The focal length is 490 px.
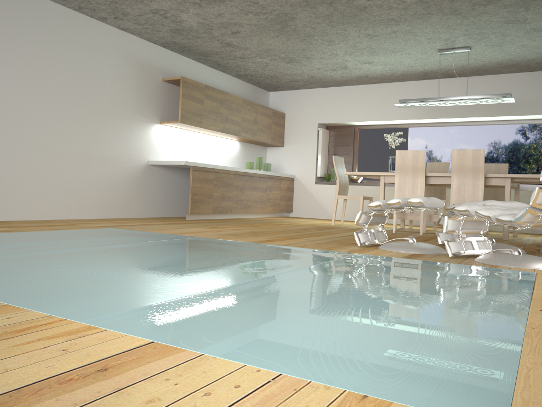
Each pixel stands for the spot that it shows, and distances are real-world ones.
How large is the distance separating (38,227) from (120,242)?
1.37 metres

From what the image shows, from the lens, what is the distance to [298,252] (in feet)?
11.2

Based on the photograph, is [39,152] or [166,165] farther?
[166,165]

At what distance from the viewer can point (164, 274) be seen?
227 centimetres

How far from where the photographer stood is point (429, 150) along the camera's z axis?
335 inches

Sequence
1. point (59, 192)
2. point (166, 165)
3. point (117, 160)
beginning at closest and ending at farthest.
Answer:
point (59, 192) < point (117, 160) < point (166, 165)

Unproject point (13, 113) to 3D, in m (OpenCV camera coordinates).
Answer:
(-2.70, -0.95, 5.06)

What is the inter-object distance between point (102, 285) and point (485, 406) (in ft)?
4.84

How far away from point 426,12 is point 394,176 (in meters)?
2.05

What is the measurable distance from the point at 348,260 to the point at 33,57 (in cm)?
421

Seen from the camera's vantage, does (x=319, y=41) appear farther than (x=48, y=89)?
Yes

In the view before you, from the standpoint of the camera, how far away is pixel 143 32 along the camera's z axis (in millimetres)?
6287

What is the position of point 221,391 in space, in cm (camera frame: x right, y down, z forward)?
(-10, 37, 97)

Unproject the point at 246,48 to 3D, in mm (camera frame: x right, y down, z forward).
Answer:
(-341, -2189, 6809)

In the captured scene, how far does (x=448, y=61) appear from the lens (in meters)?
6.99

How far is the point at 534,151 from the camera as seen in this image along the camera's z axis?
7.71m

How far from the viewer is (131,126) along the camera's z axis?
21.3 feet

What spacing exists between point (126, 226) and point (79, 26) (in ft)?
8.40

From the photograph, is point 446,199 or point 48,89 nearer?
point 48,89

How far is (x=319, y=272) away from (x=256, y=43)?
4.74m

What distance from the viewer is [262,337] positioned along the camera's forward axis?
1348mm

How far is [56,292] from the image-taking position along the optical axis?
1789 millimetres

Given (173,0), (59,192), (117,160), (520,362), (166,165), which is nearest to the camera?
(520,362)
